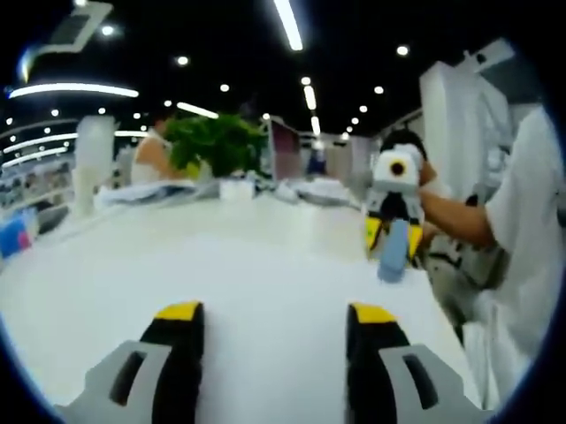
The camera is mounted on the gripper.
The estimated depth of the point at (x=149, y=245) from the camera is 210 mm.
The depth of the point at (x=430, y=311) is 113 mm.
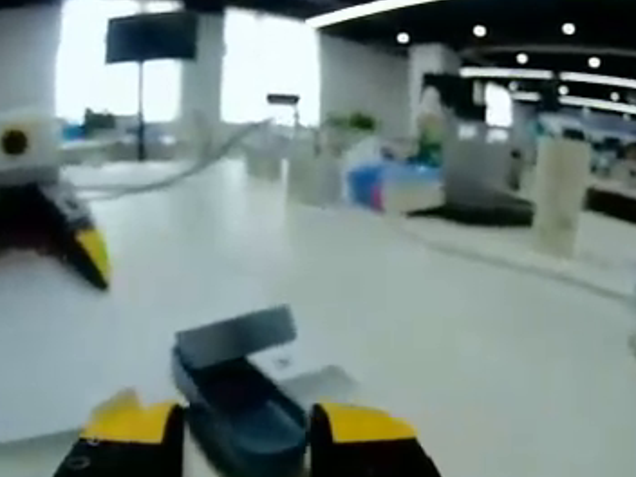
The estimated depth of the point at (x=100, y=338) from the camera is 170 mm.
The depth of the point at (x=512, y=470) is 112 mm.
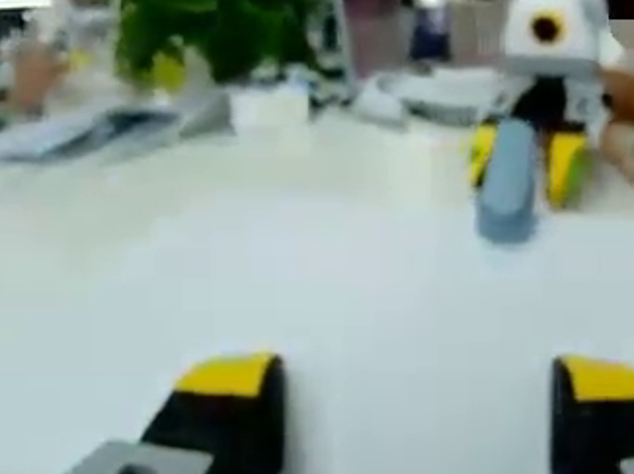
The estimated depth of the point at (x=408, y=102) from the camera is 558 mm.
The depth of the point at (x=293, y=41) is 574 mm.
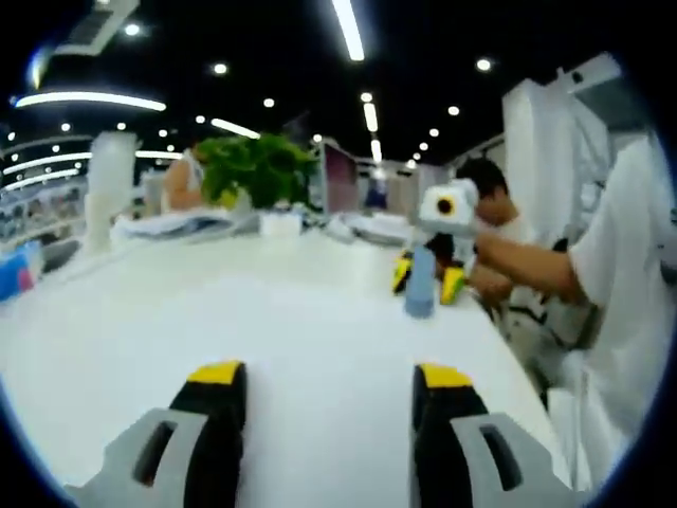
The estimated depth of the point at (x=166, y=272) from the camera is 242 mm.
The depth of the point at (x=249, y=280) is 250 mm.
